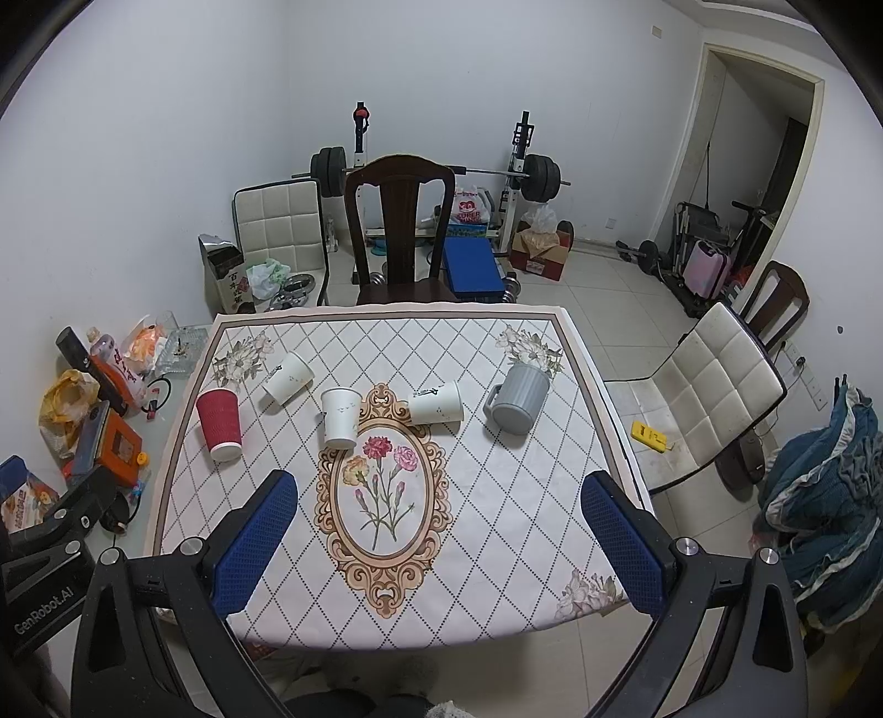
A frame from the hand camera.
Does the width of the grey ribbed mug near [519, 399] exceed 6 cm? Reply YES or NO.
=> YES
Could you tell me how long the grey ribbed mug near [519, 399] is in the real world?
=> 13.0 cm
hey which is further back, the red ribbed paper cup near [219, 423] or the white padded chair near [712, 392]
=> the white padded chair
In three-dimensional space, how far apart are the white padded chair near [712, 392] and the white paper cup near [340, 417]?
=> 108.4 cm
